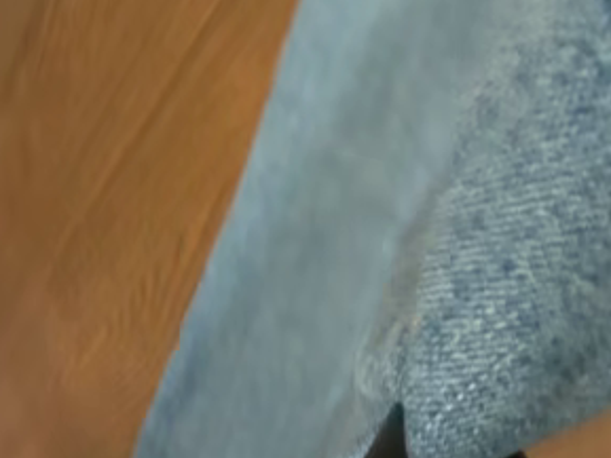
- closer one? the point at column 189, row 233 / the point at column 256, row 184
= point at column 256, row 184
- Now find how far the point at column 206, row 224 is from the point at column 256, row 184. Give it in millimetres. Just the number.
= 77
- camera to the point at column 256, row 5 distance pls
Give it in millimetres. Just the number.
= 453
